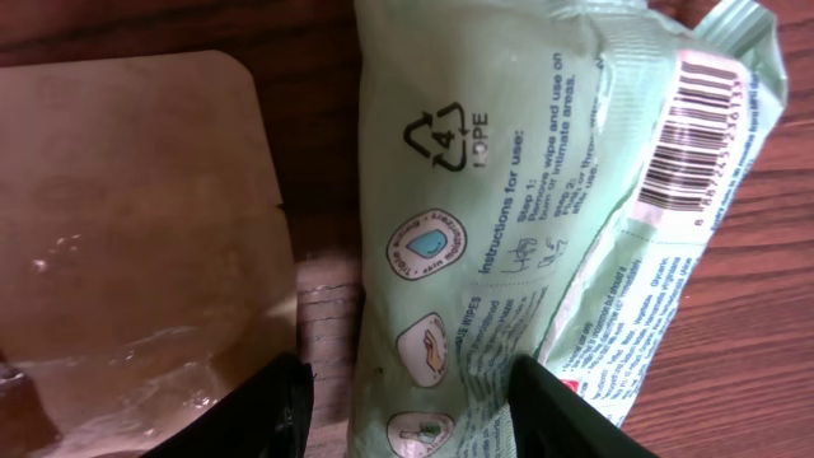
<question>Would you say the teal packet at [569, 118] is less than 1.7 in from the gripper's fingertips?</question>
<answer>No</answer>
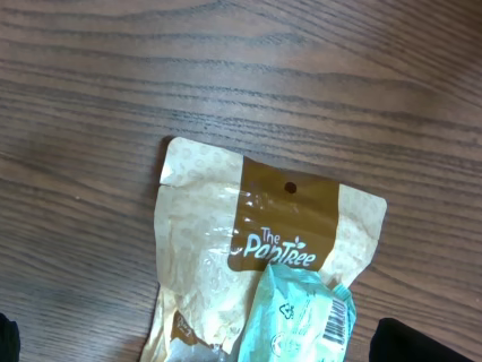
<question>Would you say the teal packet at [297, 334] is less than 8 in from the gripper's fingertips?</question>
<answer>Yes</answer>
